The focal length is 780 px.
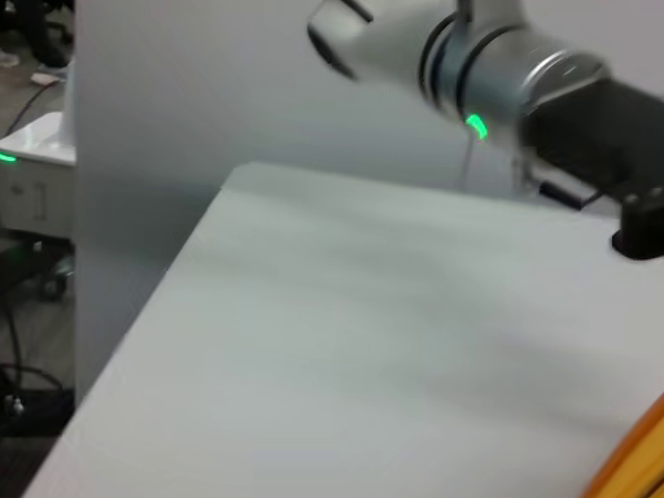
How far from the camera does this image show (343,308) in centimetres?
52.2

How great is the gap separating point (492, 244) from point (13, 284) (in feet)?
4.240

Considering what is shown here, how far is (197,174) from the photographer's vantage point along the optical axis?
0.785 m

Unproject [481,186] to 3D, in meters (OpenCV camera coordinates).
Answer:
(0.146, -0.061, 0.764)

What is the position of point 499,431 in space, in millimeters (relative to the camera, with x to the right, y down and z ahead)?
(91, 98, 424)

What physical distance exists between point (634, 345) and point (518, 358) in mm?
96

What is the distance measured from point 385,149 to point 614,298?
265 millimetres

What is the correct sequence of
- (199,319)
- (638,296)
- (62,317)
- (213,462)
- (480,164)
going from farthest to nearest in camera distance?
(62,317) > (480,164) > (638,296) > (199,319) > (213,462)

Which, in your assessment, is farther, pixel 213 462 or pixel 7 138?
pixel 7 138

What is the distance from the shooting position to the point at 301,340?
0.477 m

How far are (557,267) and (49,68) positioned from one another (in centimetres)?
292.6

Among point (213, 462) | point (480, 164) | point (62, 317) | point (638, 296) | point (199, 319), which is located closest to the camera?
point (213, 462)

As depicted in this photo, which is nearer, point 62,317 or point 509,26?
point 509,26

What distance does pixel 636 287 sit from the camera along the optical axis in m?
0.622

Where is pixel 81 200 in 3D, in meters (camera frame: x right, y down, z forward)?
(-0.256, -0.050, 0.810)

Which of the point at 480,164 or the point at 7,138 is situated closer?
the point at 480,164

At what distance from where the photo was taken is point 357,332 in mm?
495

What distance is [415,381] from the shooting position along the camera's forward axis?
0.455 m

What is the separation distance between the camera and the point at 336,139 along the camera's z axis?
2.481 ft

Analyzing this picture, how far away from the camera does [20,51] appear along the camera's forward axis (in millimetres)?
3279

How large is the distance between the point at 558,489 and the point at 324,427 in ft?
0.392

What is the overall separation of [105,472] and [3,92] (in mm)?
2712

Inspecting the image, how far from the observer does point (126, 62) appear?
2.440 ft
